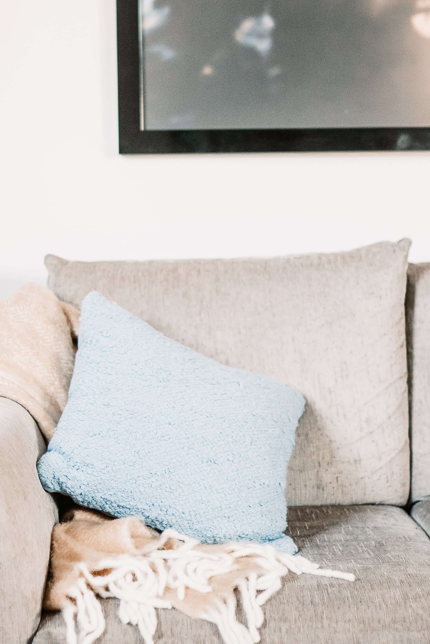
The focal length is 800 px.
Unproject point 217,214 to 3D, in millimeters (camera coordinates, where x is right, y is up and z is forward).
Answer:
(7, 272, 1995)

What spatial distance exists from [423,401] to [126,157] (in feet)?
2.99

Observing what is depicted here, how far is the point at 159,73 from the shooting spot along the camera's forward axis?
190 centimetres

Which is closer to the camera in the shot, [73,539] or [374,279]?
[73,539]

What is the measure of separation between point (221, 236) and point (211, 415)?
0.66 m

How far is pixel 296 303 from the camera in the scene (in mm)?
1693

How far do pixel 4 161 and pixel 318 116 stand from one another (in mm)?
783

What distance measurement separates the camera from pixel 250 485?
1419mm

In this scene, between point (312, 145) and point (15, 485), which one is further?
point (312, 145)

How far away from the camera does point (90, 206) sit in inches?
78.0

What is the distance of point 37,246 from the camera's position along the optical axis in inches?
78.4

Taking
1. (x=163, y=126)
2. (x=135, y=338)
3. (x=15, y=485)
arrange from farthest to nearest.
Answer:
(x=163, y=126) > (x=135, y=338) > (x=15, y=485)

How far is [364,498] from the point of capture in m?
1.69

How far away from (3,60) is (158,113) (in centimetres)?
40

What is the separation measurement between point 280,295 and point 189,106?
556mm

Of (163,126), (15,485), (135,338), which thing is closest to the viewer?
(15,485)

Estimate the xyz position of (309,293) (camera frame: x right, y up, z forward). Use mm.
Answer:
(201, 62, 1701)

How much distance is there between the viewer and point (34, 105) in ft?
6.34

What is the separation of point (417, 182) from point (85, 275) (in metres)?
0.87

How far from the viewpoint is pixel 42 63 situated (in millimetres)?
1915

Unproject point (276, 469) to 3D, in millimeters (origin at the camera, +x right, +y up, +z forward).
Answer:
(109, -257, 1455)

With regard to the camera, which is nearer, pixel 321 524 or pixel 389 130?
pixel 321 524

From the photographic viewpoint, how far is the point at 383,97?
1922 millimetres
